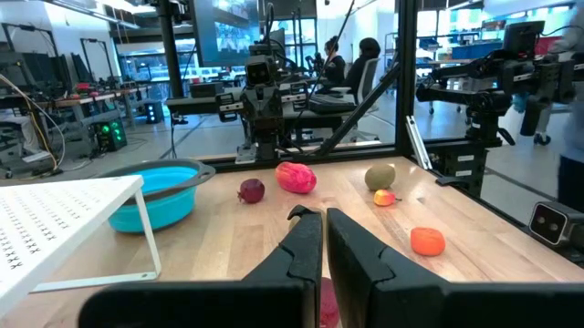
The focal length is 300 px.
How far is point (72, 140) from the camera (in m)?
4.148
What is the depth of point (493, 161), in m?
3.066
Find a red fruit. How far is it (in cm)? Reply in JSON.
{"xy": [252, 189], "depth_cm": 56.1}
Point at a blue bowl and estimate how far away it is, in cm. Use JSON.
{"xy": [173, 176], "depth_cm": 58.6}
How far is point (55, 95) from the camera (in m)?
4.030
